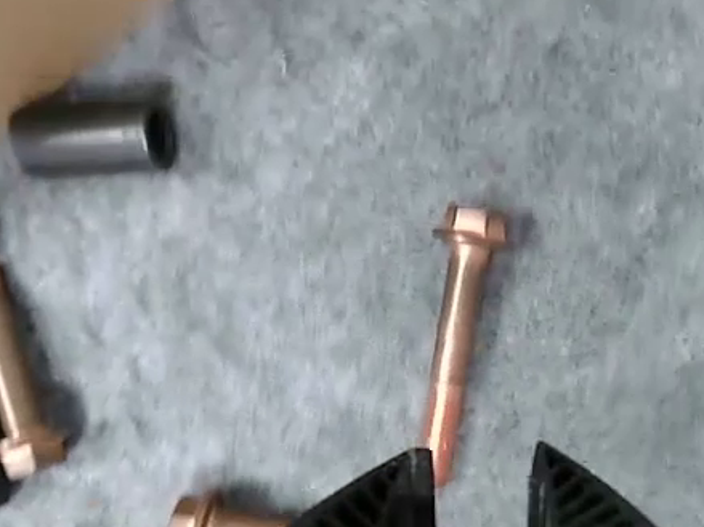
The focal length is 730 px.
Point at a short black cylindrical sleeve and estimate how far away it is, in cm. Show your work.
Pixel: (95, 132)
Endpoints: (10, 138), (175, 138)
Size in the image = 175 - 10 = 165 px
Actual size ≈ 4.1 cm
Distance = focal length × actual size / size in the image = 730 × 4.1 / 165 = 18.1 cm
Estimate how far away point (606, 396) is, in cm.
19.8
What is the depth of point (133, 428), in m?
0.203
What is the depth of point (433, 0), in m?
0.190
